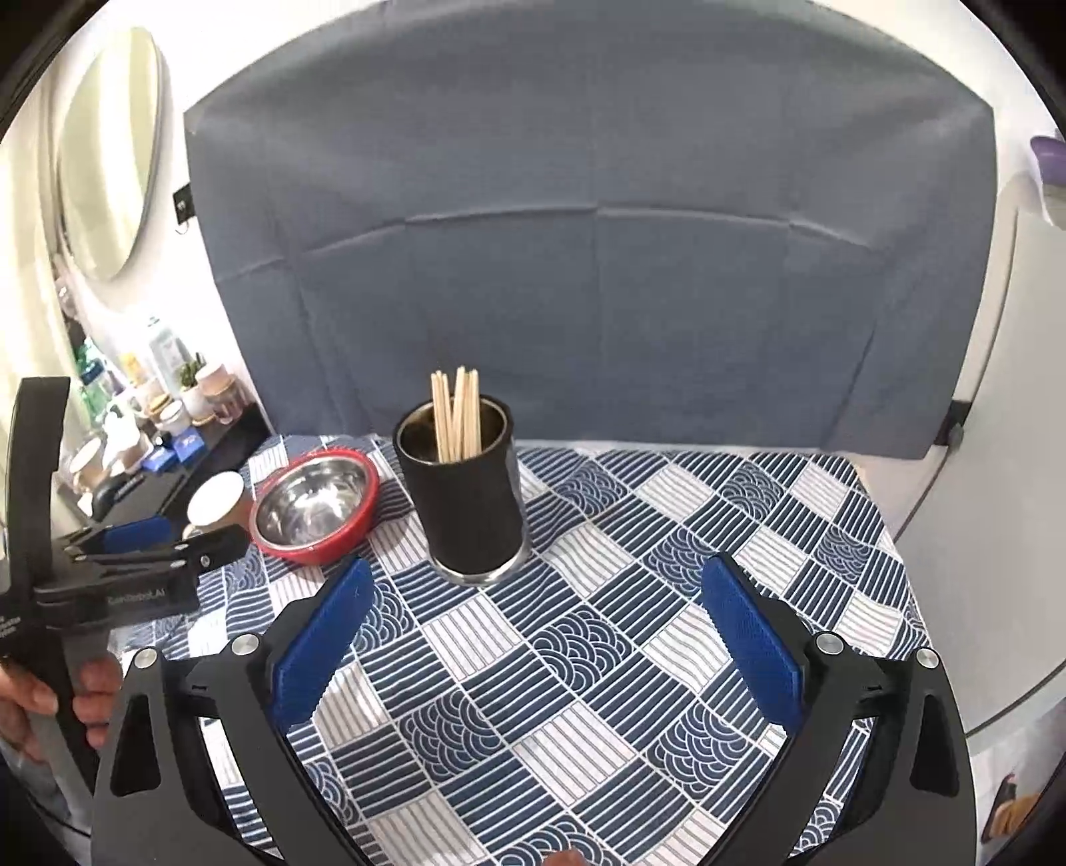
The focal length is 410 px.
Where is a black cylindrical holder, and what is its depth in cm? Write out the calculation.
Position in the image: (468, 503)
Opposite edges: (412, 499), (519, 485)
Apparent span = sqrt((519 - 412)^2 + (499 - 485)^2) = 108 px
Actual span: about 9.7 cm
Depth = focal length * actual span / apparent span = 410 * 9.7 / 108 = 36.8 cm
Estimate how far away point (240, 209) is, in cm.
39.7
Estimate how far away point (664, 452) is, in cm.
53.8
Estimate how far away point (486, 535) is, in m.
0.372
